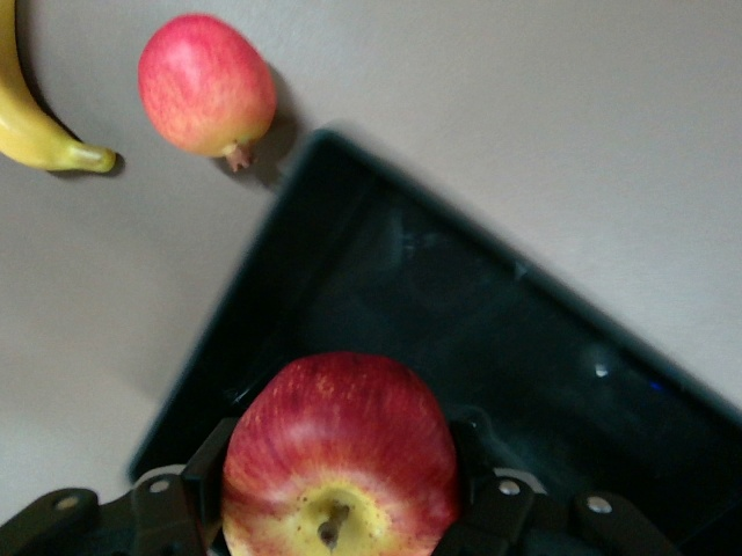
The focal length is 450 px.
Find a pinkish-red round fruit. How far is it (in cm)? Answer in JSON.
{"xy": [206, 89], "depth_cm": 23.9}
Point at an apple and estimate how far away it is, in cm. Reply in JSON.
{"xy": [341, 468], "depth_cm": 11.4}
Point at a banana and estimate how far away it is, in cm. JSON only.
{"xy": [31, 139], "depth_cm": 29.7}
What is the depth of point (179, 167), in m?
0.320
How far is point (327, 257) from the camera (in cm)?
32.0
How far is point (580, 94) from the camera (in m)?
0.287
